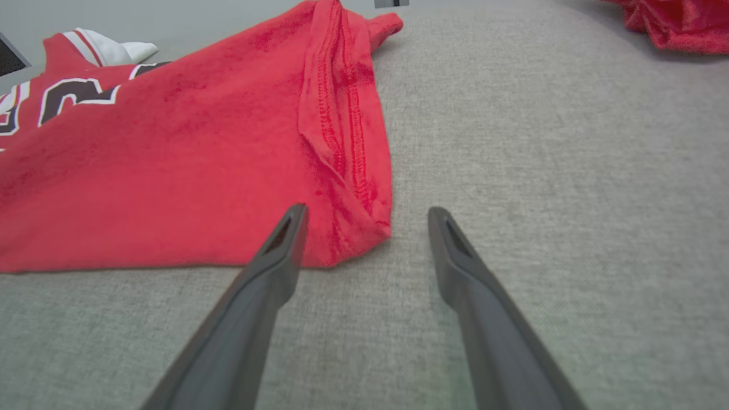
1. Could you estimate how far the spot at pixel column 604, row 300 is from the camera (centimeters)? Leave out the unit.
9.1
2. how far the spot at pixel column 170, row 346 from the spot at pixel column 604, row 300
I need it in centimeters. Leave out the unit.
14.4
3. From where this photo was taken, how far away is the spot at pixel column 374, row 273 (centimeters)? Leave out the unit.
10.7
